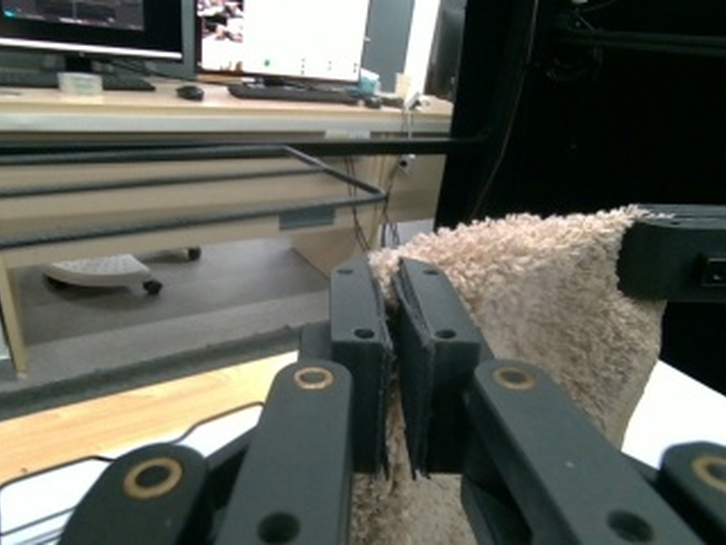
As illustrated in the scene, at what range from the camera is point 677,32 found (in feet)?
4.054

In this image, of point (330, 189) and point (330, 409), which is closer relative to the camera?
point (330, 409)

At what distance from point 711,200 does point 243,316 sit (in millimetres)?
1405

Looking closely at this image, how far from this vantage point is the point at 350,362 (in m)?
0.080

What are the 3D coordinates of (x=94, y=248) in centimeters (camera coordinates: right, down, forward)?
(-73.8, -6.5, 130.3)

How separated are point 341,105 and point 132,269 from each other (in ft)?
3.036

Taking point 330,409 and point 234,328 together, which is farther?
point 234,328

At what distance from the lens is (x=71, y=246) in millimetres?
1266

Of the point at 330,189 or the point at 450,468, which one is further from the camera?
the point at 330,189

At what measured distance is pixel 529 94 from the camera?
1474 mm

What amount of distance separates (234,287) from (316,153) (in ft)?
2.931

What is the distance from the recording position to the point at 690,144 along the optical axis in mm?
1267

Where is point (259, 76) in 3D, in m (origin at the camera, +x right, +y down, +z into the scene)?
(-0.361, -0.683, 1.691)

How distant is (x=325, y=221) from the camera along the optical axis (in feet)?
5.627

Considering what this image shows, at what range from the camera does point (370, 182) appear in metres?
1.695

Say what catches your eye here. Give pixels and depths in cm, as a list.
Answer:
- fluffy towel (543,298): 14.7 cm

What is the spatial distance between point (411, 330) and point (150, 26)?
172.6cm

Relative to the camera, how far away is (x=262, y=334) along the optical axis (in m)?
1.651
